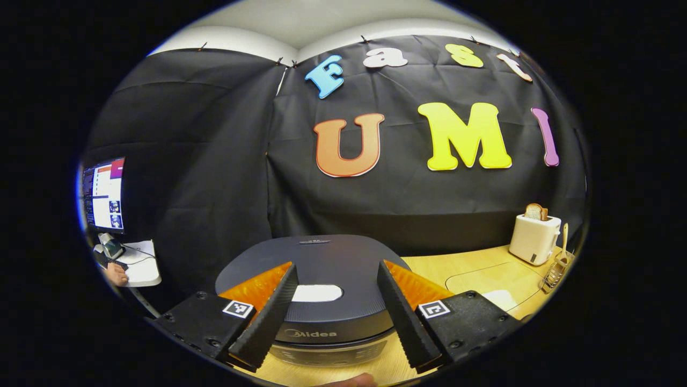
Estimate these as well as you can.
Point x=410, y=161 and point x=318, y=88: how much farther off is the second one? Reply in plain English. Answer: The offset in depth of point x=318, y=88 relative to point x=410, y=161 is 0.20 m.
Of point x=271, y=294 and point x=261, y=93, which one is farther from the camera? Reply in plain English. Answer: Between point x=261, y=93 and point x=271, y=294, the greater distance from the camera belongs to point x=261, y=93.
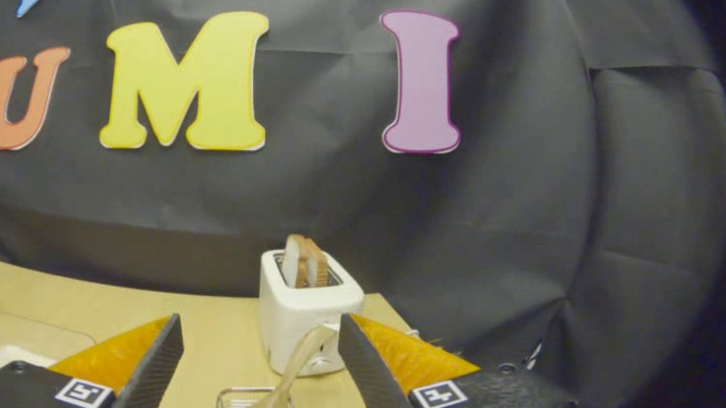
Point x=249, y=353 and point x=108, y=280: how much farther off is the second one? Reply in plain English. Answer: The offset in depth of point x=108, y=280 relative to point x=249, y=353 is 0.09 m.
